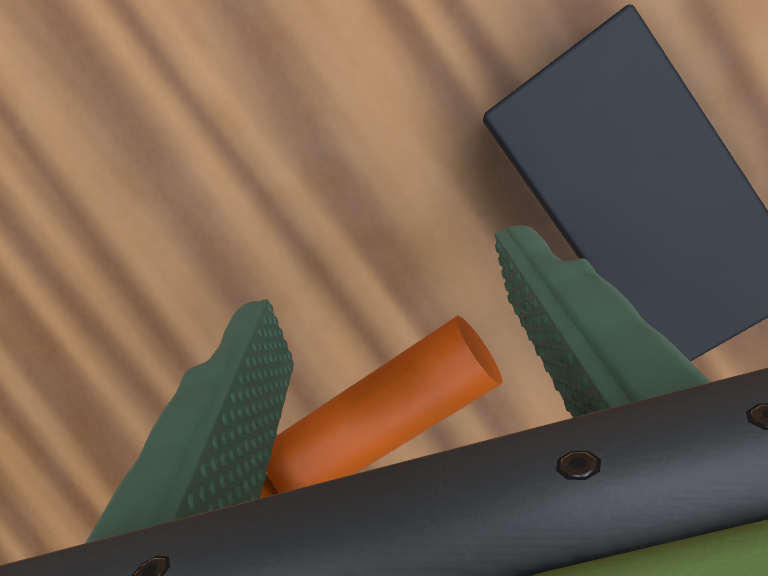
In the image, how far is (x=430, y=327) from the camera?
0.969ft

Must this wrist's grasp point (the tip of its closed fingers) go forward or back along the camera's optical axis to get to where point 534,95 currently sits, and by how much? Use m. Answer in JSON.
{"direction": "forward", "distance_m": 0.026}

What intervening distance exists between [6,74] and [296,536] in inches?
12.45

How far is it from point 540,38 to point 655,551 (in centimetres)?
24.5

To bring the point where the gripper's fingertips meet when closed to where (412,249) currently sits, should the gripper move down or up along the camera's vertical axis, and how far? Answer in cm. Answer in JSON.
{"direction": "up", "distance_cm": 2.2}

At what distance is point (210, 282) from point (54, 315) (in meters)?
0.09

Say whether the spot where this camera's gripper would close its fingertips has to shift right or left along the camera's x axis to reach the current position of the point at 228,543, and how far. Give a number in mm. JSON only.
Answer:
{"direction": "left", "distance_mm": 20}

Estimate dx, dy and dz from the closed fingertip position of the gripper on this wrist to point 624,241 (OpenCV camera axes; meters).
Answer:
(0.085, -0.021, 0.033)

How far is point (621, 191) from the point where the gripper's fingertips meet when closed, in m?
0.10

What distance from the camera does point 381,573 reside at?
0.06 metres

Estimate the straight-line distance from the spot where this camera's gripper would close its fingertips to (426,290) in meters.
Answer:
0.11

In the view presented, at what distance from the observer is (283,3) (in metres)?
0.27

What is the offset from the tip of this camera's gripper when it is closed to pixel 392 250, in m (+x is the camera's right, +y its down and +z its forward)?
(0.002, -0.022, 0.103)

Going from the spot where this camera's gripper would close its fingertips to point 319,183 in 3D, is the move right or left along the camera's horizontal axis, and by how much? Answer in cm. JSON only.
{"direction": "left", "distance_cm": 3.2}

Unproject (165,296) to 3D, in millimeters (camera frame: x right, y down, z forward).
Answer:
(-113, 4, 313)

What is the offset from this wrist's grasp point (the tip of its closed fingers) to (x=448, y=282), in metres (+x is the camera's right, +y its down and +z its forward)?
(0.029, -0.006, 0.103)

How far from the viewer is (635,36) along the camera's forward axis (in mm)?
202

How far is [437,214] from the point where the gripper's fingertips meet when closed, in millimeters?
106

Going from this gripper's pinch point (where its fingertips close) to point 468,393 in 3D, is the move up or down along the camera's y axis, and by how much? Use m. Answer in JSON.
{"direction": "down", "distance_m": 0.029}

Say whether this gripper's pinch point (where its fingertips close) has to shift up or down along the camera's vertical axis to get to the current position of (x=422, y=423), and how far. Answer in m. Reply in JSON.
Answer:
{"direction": "down", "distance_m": 0.039}
